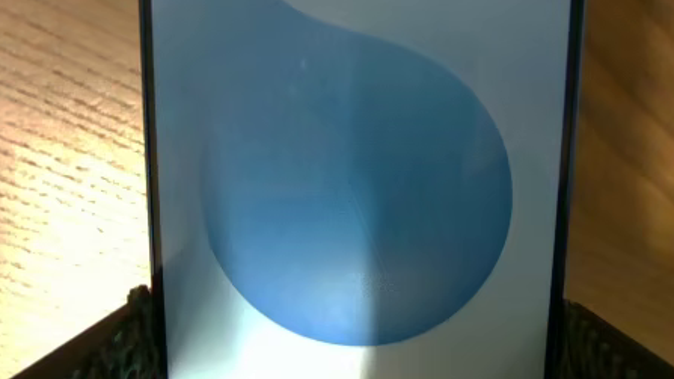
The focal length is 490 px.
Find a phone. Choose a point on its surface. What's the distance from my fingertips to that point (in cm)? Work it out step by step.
Where the fingertips would meet: at (352, 332), depth ~ 9.5 cm
Phone: at (364, 9), depth ~ 7.6 cm
Forward = object depth - fingertip depth = 7.6 - 9.5 = -1.9 cm
Right of the fingertips ~ 0.2 cm
Down from the fingertips ~ -5.7 cm
Distance = sqrt(forward**2 + right**2 + down**2) = sqrt((-1.9)**2 + 0.2**2 + (-5.7)**2) = 6.0 cm
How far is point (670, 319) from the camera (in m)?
0.182
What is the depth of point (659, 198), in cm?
15.6
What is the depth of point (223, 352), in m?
0.087
